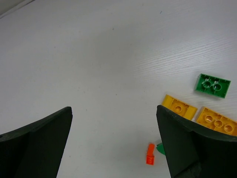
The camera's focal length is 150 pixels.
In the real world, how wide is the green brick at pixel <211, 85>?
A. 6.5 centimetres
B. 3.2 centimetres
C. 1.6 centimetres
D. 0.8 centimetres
B
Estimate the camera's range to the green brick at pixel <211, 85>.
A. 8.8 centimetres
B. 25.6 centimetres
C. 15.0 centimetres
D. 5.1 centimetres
B
